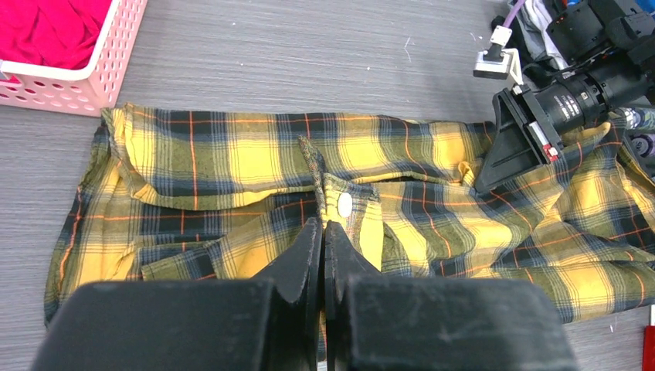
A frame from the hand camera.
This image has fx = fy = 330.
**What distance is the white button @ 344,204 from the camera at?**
6.5 inches

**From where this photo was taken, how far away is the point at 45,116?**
13.7 inches

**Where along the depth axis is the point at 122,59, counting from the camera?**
14.4 inches

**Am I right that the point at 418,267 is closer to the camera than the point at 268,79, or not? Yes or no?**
Yes

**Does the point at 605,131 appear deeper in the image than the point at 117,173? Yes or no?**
Yes

